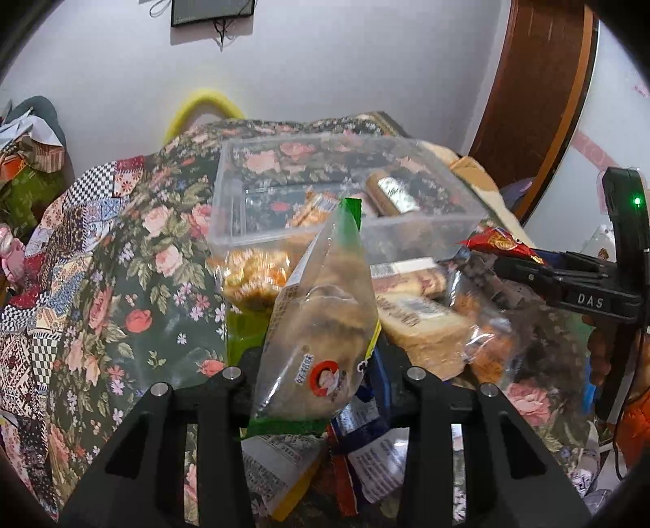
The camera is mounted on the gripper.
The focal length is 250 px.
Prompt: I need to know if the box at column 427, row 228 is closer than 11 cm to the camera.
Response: No

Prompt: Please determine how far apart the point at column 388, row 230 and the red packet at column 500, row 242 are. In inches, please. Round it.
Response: 4 in

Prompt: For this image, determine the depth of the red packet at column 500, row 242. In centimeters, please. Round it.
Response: 17 cm

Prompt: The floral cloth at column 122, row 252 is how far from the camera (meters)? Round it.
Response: 0.21 m

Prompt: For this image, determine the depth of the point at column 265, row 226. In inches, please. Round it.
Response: 10 in

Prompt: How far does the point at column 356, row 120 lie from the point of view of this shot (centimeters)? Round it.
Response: 56 cm

